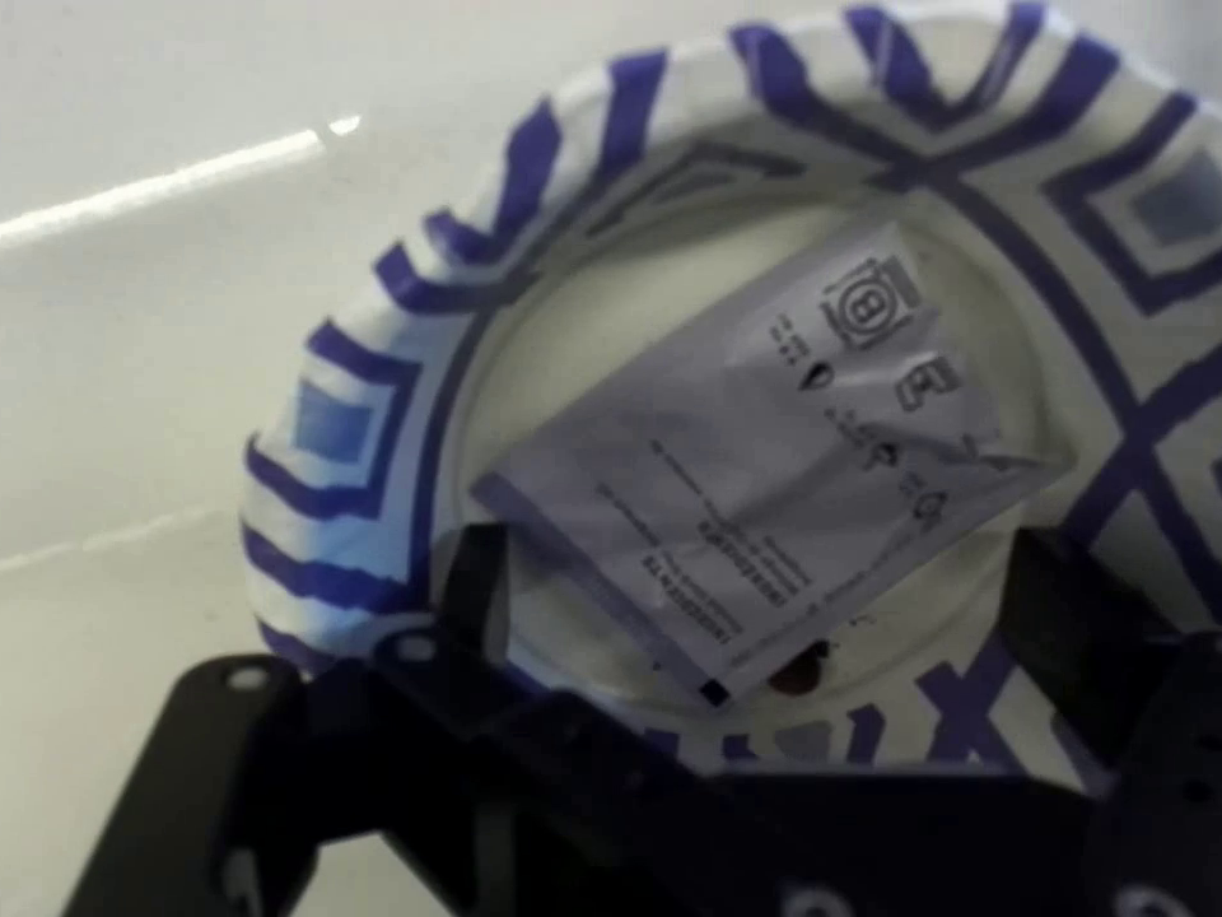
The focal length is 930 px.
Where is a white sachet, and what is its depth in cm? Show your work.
Position in the image: (775, 447)
Endpoints: (585, 602), (943, 354)
Size in the image = √((943 - 585)² + (602 - 354)²) = 436 px
Physical size ≈ 7.0 cm
Depth = focal length · physical size / size in the image = 930 · 7.0 / 436 = 14.9 cm
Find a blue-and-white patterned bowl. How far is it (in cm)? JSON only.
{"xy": [1195, 336], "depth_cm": 11.6}
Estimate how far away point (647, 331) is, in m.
0.14
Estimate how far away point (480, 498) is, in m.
0.15
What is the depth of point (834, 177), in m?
0.12
